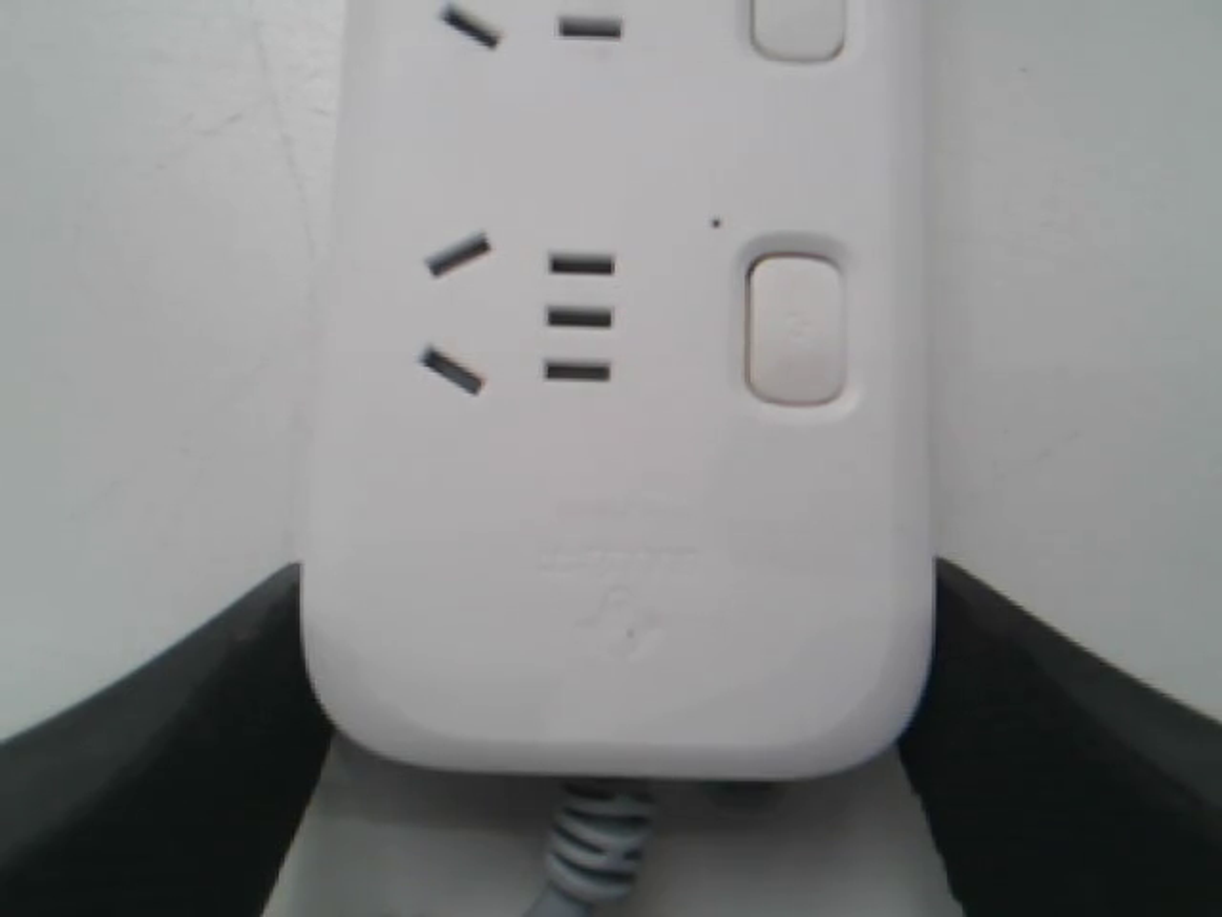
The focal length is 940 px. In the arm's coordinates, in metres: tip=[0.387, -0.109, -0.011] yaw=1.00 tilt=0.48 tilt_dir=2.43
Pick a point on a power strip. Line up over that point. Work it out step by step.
Power strip: pixel (621, 478)
Where the gripper would land: (620, 666)
Gap right in the image ~ -0.002 m
Gap up in the image ~ 0.023 m
Image right, in the arm's axes = (cos(yaw), sin(yaw)) = (cos(1.00), sin(1.00)) = (0.540, 0.841)
Image up, in the arm's axes = (-sin(yaw), cos(yaw)) = (-0.841, 0.540)
Move = gap right * image right + gap up * image up = -0.002 * (0.540, 0.841) + 0.023 * (-0.841, 0.540) = (-0.020, 0.011) m
Target = tip + move = (0.387, -0.109) + (-0.020, 0.011) = (0.367, -0.098) m
Length of the move = sqrt((-0.020)**2 + 0.011**2) = 0.023 m
Lined up before the move (within 0.02 m)? 0.023 >= 0.02, so no
